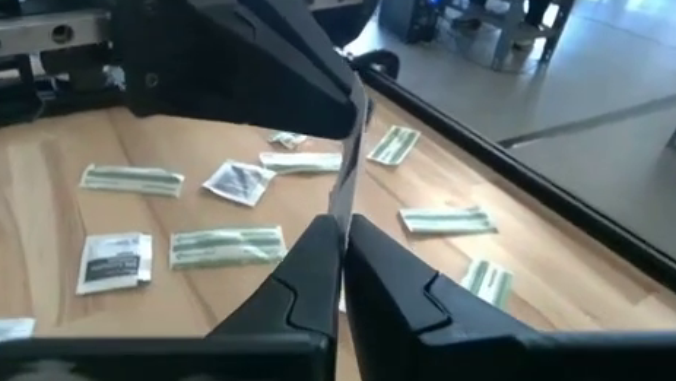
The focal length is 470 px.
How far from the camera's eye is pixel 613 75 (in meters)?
3.562

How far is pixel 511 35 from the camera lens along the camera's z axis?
323.2cm

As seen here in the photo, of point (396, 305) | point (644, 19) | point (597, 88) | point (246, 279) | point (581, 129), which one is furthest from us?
point (644, 19)

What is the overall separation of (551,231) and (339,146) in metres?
0.223

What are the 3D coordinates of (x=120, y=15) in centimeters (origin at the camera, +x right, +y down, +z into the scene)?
(-6.6, -5.3, 13.6)

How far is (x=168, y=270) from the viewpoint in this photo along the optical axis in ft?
1.130

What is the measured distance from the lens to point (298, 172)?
47.2 centimetres

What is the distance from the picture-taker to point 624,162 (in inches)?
99.04

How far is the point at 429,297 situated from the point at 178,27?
116 millimetres

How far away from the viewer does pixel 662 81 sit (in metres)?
3.560

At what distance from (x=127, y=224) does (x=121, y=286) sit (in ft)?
0.220

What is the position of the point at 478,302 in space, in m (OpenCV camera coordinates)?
(0.019, 0.016, 0.069)

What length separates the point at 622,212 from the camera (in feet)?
7.026

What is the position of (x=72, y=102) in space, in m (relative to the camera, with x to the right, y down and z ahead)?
(-0.291, -0.095, 0.494)

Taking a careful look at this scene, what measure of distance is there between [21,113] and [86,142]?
0.344 metres

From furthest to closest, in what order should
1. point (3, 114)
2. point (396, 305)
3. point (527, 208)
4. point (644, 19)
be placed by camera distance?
point (644, 19), point (527, 208), point (3, 114), point (396, 305)

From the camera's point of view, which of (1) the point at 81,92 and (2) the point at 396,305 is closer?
(2) the point at 396,305

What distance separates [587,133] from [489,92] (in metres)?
0.602

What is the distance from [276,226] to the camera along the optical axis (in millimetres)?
402

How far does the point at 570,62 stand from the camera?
3667 millimetres

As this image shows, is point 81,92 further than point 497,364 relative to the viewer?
Yes

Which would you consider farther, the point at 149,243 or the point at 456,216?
the point at 456,216

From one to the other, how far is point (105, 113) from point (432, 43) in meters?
3.446
